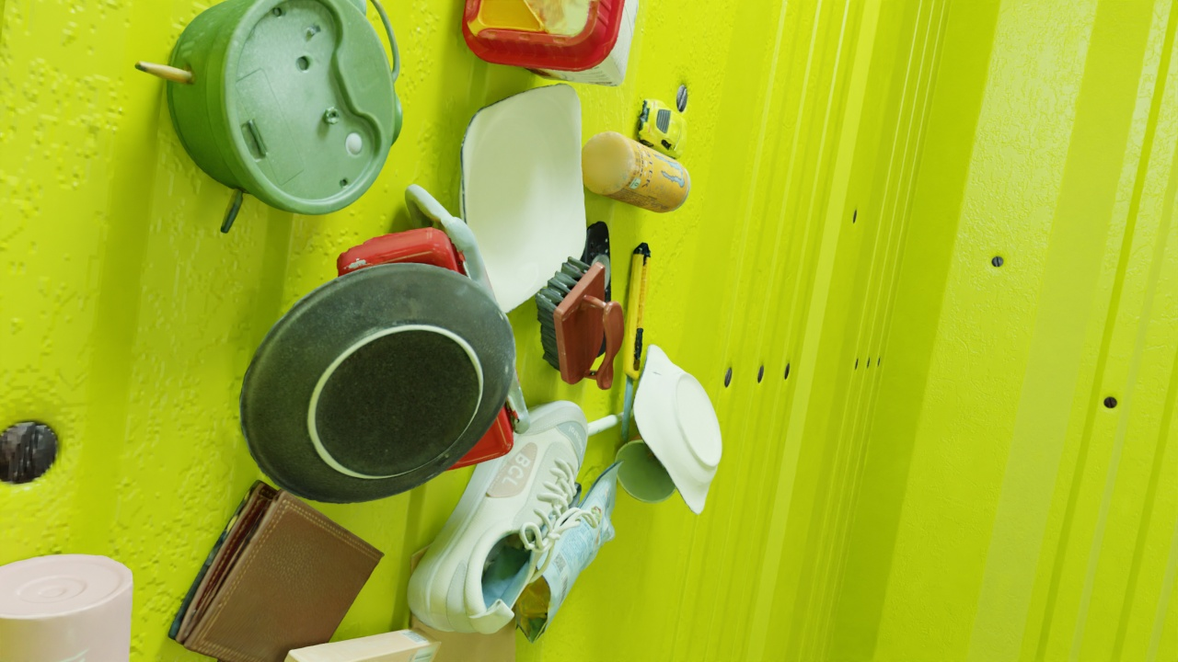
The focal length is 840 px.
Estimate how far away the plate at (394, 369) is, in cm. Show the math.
Edge pixels: (243, 381), (513, 381)
Real size across the line of sight: about 16.9 cm
Size in pixels = 513 - 243 = 270 px
Depth = focal length * real size / size in pixels = 840 * 16.9 / 270 = 52.6 cm
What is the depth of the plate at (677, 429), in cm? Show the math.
Edge pixels: (650, 345), (697, 514)
Real size across the line of sight: about 19.7 cm
Size in pixels = sqrt((697 - 650)^2 + (514 - 345)^2) = 175 px
Depth = focal length * real size / size in pixels = 840 * 19.7 / 175 = 94.6 cm
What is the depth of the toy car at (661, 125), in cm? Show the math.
Edge pixels: (665, 105), (653, 149)
Real size across the line of sight: about 4.9 cm
Size in pixels = sqrt((665 - 653)^2 + (149 - 105)^2) = 46 px
Depth = focal length * real size / size in pixels = 840 * 4.9 / 46 = 89.5 cm
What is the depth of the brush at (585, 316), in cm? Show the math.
Edge pixels: (580, 262), (598, 387)
Real size across the line of sight: about 11.1 cm
Size in pixels = sqrt((598 - 580)^2 + (387 - 262)^2) = 126 px
Depth = focal length * real size / size in pixels = 840 * 11.1 / 126 = 74.0 cm
